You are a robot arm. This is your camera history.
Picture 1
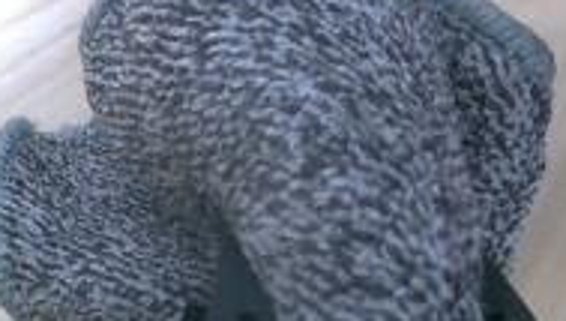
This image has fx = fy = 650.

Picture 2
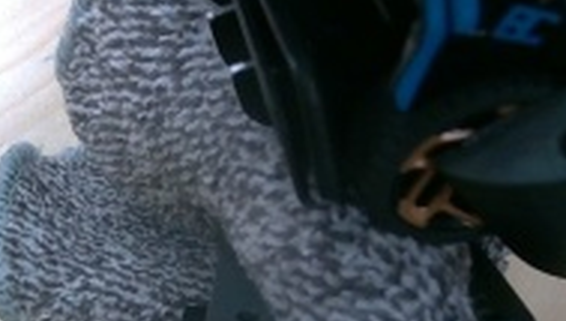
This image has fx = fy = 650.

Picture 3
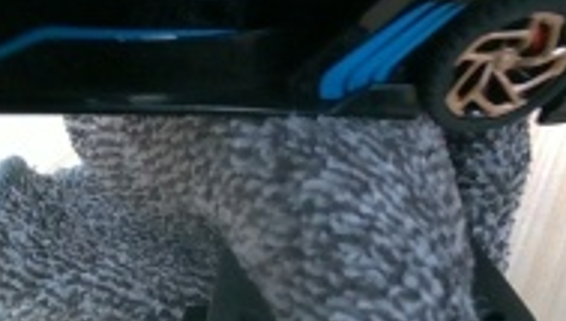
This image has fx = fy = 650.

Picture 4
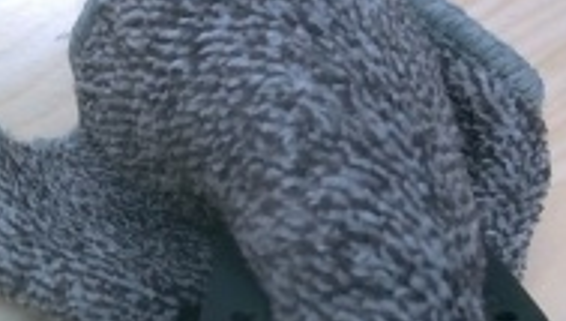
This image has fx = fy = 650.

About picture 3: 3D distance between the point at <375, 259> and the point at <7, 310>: 7.3 centimeters
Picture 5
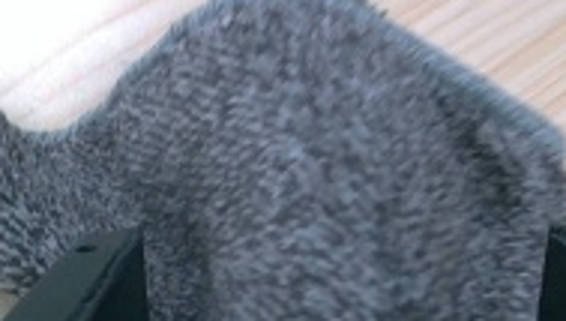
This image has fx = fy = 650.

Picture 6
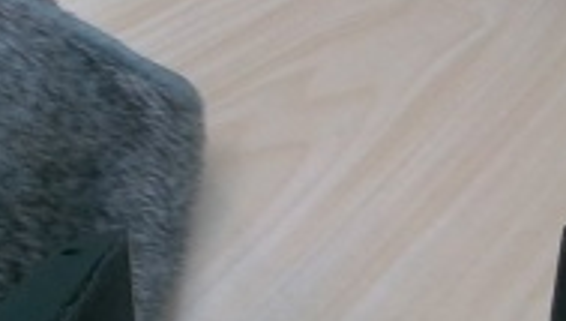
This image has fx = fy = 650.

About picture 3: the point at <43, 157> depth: 17.2 centimeters
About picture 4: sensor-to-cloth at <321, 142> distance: 8.1 centimeters
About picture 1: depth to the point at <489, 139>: 10.4 centimeters
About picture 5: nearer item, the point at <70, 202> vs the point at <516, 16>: the point at <70, 202>
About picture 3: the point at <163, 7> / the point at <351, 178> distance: 3.0 centimeters
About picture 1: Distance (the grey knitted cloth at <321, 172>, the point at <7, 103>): 14.2 centimeters
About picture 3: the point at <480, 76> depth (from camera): 7.7 centimeters
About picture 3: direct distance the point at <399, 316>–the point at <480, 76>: 2.9 centimeters
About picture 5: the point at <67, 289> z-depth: 7.6 centimeters
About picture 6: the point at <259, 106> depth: 22.6 centimeters
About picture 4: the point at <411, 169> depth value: 8.2 centimeters
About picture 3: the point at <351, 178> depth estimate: 8.0 centimeters
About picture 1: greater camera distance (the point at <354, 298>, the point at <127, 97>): the point at <127, 97>
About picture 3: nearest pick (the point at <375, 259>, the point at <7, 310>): the point at <375, 259>
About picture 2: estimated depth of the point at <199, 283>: 11.0 centimeters
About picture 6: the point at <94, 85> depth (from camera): 17.1 centimeters
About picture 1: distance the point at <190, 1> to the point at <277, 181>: 3.0 centimeters
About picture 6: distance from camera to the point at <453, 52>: 26.4 centimeters
